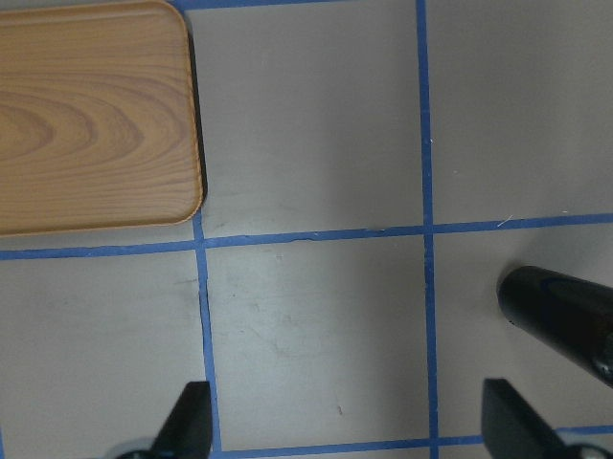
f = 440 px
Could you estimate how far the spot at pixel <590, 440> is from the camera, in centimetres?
49.6 cm
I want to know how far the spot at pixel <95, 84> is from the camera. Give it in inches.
17.5 in
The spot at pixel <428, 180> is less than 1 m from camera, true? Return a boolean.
true
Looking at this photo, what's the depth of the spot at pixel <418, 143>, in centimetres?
45.8 cm
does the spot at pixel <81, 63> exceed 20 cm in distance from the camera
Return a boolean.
true
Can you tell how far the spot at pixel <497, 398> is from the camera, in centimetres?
13.4 cm
